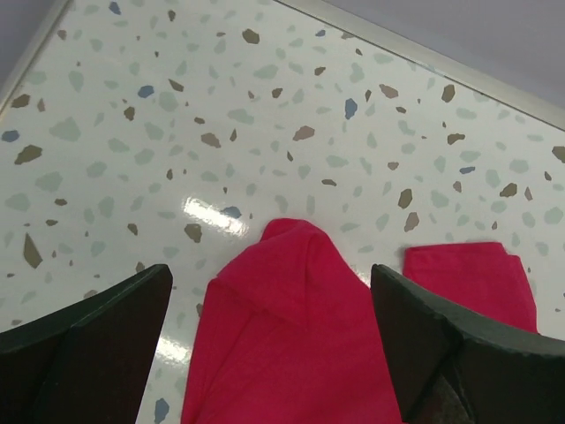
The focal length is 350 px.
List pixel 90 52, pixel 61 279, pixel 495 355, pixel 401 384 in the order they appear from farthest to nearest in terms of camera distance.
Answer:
pixel 90 52, pixel 61 279, pixel 401 384, pixel 495 355

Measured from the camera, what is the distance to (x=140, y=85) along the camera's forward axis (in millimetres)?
331

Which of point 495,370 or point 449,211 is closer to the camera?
point 495,370

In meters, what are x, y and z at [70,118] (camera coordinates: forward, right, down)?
(0.324, -0.208, -0.091)

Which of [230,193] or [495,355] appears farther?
[230,193]

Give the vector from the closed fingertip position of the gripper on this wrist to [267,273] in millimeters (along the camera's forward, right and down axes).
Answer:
(157, -11, 27)

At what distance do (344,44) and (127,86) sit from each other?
0.219 meters

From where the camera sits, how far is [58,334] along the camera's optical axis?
77mm

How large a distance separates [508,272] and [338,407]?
19.8cm

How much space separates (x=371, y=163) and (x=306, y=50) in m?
0.131

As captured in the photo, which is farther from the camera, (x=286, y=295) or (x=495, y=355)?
(x=286, y=295)

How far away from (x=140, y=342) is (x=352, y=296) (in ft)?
0.729

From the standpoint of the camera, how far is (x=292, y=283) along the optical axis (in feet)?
1.007

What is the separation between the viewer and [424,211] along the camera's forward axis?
0.328m

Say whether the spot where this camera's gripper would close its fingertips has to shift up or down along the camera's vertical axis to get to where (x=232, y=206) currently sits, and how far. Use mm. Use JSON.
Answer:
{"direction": "up", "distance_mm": 32}

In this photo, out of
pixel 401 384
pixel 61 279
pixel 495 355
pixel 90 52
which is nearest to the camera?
pixel 495 355

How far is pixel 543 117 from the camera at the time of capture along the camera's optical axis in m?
0.346

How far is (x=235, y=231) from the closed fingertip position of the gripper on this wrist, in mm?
175

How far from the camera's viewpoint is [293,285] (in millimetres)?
307

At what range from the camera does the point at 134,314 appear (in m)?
0.113

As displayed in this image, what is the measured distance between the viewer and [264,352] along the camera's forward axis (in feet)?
0.987

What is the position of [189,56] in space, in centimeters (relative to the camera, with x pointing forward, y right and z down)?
(33.7, -9.8, -15.6)

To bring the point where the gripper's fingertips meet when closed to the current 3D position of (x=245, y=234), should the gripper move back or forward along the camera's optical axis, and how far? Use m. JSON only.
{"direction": "forward", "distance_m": 0.170}

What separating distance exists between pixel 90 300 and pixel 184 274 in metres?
0.215

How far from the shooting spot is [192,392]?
0.971 feet

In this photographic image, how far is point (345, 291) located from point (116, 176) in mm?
237

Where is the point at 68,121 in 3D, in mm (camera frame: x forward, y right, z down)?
(324, -209, -89)
